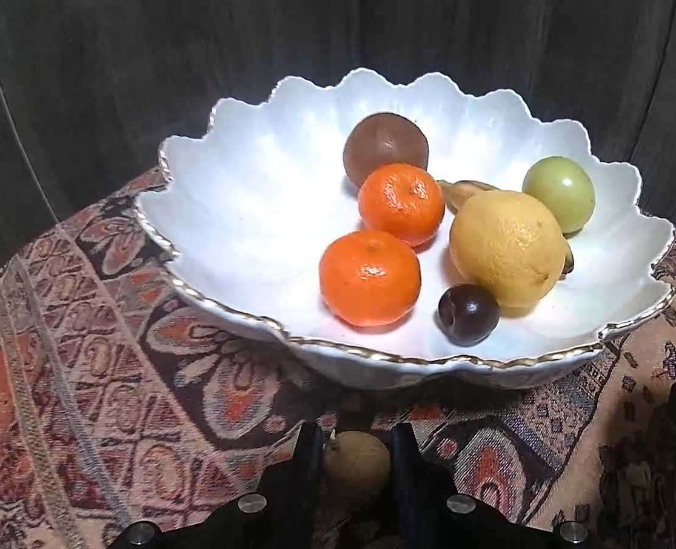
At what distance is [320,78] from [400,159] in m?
0.34

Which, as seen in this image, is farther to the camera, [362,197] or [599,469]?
[362,197]

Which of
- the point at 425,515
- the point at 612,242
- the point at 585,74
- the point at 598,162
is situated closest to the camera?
the point at 425,515

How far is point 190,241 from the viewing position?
0.530ft

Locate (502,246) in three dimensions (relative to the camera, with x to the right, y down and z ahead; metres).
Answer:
(0.069, -0.014, 0.148)

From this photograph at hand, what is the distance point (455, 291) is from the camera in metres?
0.16

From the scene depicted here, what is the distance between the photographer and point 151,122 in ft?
1.16

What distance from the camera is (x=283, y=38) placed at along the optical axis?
40.0 cm

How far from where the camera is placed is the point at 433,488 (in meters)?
0.08

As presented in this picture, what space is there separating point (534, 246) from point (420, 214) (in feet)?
0.21

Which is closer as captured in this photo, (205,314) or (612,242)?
(205,314)

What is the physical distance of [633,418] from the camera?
0.13 m

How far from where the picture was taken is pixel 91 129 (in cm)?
30.6

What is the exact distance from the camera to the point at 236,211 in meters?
0.21

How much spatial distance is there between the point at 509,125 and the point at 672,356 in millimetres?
203

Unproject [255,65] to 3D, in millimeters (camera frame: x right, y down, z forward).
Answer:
(-101, -260, 400)

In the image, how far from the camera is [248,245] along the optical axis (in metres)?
0.20

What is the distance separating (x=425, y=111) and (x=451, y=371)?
0.819ft

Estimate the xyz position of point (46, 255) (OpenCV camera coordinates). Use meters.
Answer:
(-0.241, -0.028, 0.243)

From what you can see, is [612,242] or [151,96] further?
[151,96]

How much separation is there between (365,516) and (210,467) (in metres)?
0.07

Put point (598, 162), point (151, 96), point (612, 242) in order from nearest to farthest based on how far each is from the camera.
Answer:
1. point (612, 242)
2. point (598, 162)
3. point (151, 96)

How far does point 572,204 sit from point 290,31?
15.51 inches
